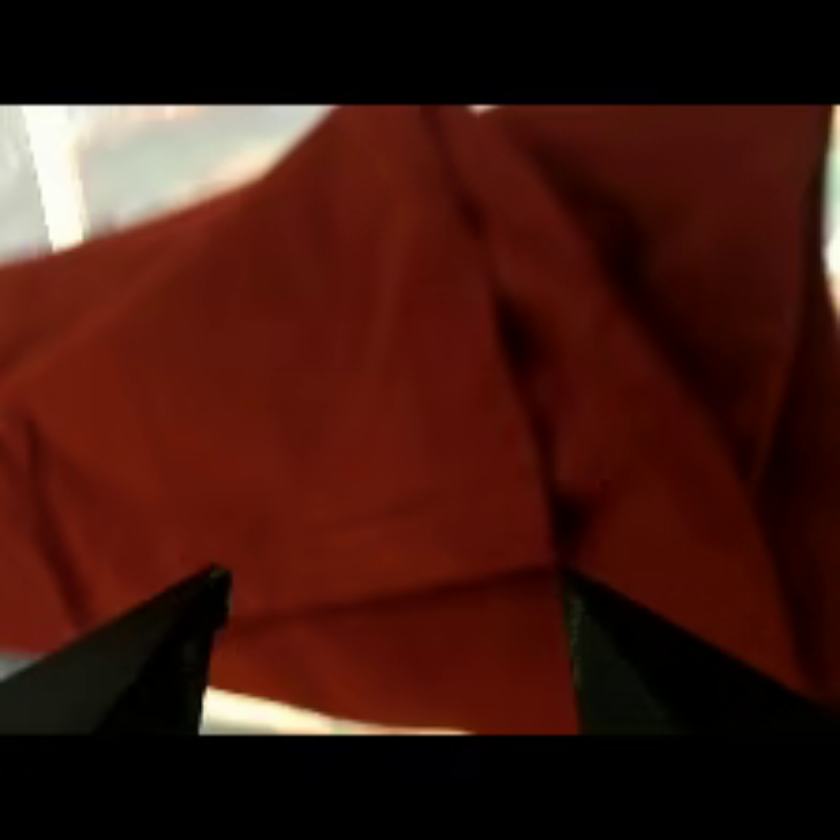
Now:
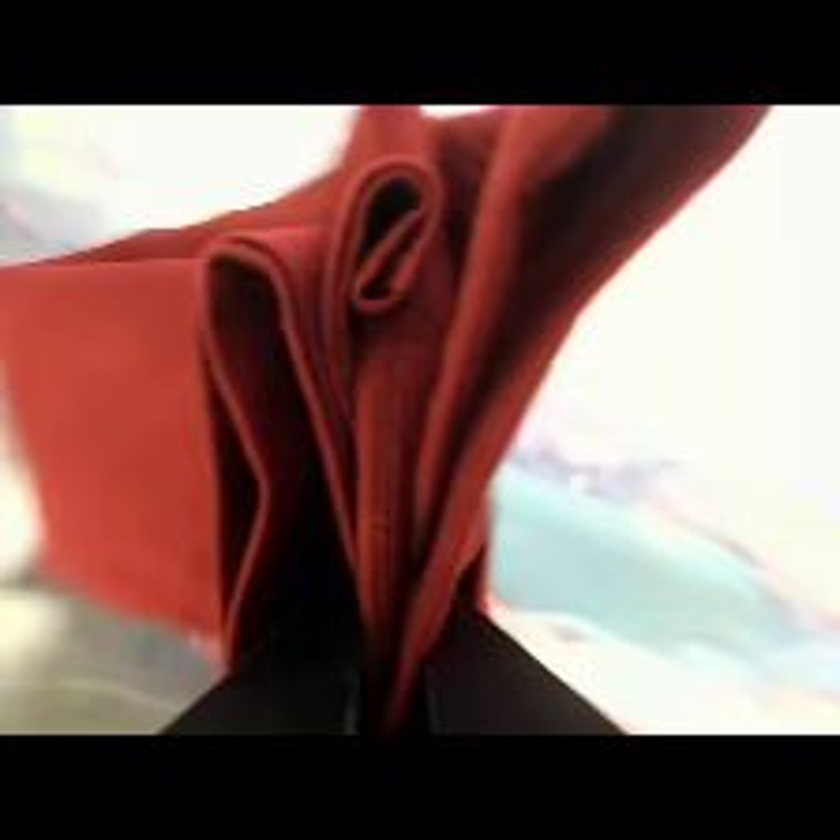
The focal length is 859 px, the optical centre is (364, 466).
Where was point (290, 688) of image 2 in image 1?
on the gripper
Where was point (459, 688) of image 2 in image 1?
on the gripper
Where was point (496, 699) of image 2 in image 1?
on the gripper
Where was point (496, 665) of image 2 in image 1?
on the gripper
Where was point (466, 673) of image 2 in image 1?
on the gripper
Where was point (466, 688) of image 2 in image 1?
on the gripper
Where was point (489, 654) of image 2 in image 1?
on the gripper
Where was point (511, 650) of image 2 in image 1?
on the gripper
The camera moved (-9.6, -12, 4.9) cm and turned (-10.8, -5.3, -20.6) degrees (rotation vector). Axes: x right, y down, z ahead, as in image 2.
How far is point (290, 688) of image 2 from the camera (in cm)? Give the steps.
In image 1: it moves with the camera, so can't triangulate
Depth by eye ≈ 11.0 cm
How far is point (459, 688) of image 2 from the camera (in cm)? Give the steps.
In image 1: it moves with the camera, so can't triangulate
Depth by eye ≈ 11.4 cm
